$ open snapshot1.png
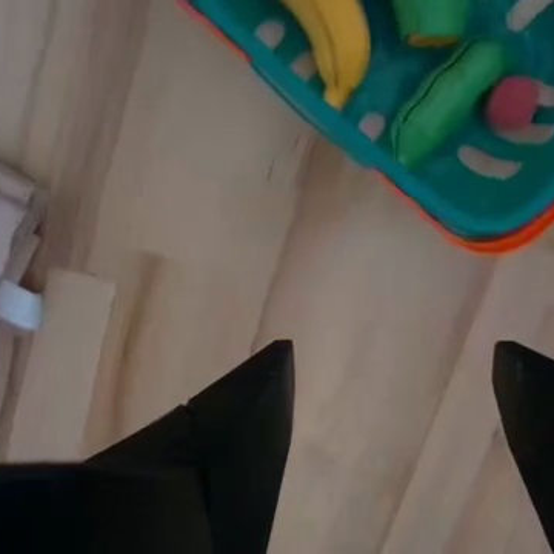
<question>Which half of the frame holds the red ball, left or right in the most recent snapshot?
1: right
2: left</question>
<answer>1</answer>
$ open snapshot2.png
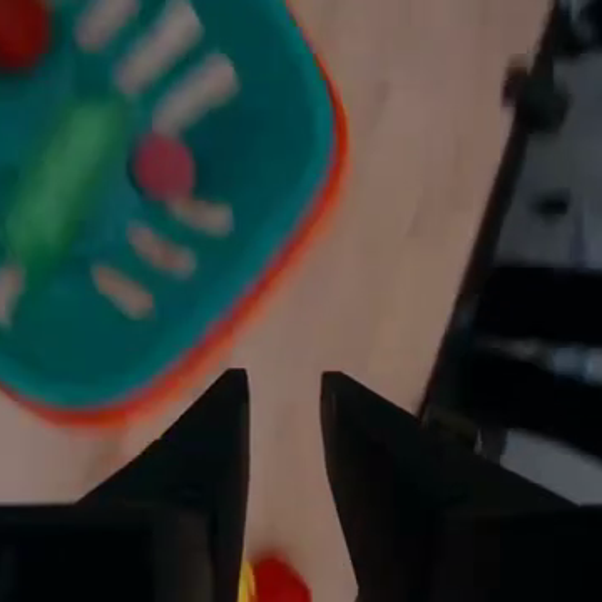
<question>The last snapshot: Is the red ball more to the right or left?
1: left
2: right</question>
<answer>1</answer>
